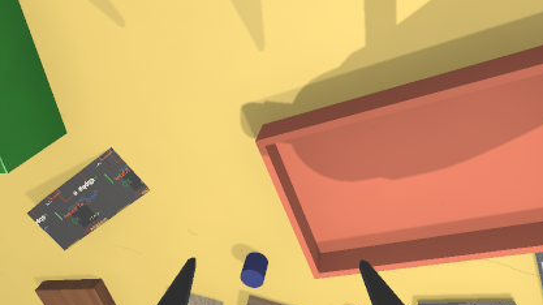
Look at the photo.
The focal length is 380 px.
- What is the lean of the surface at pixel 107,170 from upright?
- Roughly 81°.
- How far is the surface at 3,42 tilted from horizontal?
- Roughly 90°.
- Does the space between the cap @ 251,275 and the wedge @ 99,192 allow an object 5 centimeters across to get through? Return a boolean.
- True
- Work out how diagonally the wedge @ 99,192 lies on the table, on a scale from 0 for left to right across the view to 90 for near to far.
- Roughly 37°.
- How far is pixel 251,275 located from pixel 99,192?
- Roughly 13 centimeters.
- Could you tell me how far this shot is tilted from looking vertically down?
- Roughly 31°.
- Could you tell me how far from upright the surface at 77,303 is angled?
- Roughly 90°.
